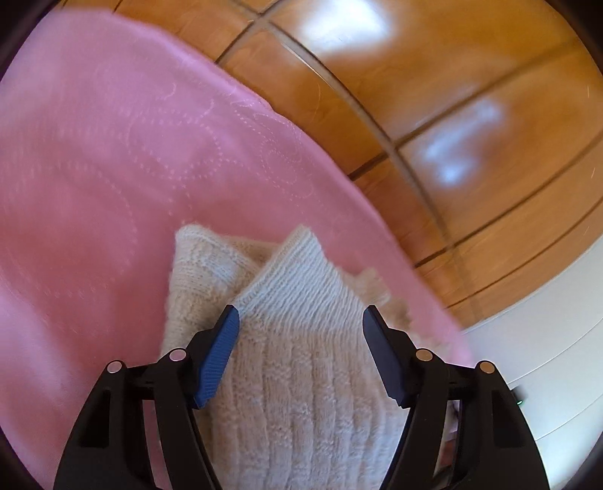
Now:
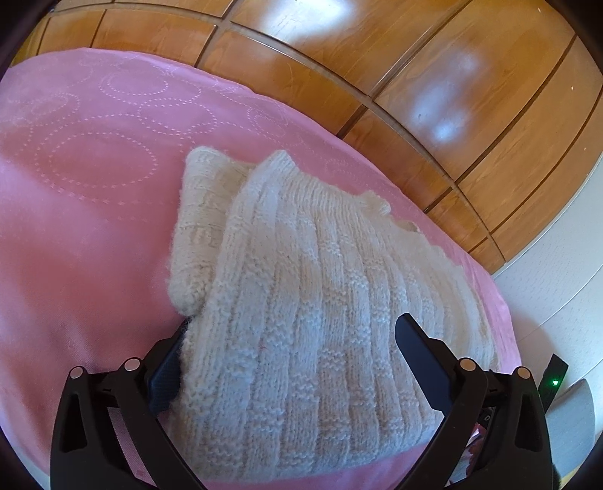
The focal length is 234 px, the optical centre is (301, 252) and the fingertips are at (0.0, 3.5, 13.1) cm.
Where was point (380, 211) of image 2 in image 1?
[377, 300]
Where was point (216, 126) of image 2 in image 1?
[220, 165]
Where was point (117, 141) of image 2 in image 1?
[90, 188]
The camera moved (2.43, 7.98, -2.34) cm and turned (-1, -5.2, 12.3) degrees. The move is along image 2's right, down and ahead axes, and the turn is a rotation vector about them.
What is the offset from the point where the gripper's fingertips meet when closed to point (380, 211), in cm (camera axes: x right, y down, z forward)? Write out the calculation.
Match in image 1: (377, 300)
Lens distortion: small
Corrected for the turn = (377, 300) rotated by (1, 5.2, -12.3) degrees = (409, 277)
Parallax in y = 277 − 211 = 66 px
Pixels from centre = 277 − 252 = 25 px
Depth = (focal length × move down − pixels from centre × move ahead) ÷ parallax = (234 × 7.98 − 25 × (-2.34)) ÷ 66 = (1867.32 − (-58.5)) ÷ 66 = 1925.82 ÷ 66 = 29.2 cm
Right of the camera ≈ 10.3 cm
Down from the camera ≈ -5.5 cm
Offset = (right, down, depth) − fingertips = (10.3, -5.5, 29.2) − (0.0, 3.5, 13.1) = (10.3, -9.0, 16.1) cm
Between the fingers? no
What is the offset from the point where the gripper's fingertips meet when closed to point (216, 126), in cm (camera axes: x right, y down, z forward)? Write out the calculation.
Match in image 1: (220, 165)
Lens distortion: too large to triangulate
Estimated depth ≈ 23.7 cm
Right of the camera ≈ -10.2 cm
Down from the camera ≈ -15.2 cm
Offset = (right, down, depth) − fingertips = (-10.2, -15.2, 23.7) − (0.0, 3.5, 13.1) = (-10.2, -18.7, 10.6) cm
Between the fingers? no
